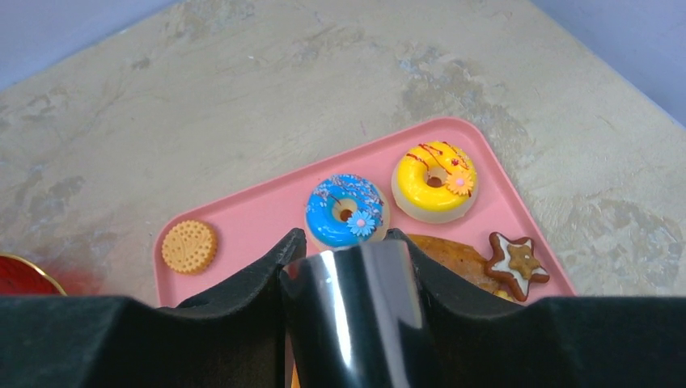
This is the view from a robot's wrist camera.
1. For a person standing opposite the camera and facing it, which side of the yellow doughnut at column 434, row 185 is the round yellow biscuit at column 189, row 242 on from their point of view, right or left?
Right
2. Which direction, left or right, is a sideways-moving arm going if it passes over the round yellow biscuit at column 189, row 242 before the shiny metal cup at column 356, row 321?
Right
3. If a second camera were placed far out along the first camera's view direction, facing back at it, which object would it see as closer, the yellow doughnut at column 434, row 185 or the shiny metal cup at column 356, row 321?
The yellow doughnut
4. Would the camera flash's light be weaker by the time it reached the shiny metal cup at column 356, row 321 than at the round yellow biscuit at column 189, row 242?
No
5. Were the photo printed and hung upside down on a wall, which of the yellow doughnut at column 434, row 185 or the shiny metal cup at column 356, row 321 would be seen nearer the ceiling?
The shiny metal cup
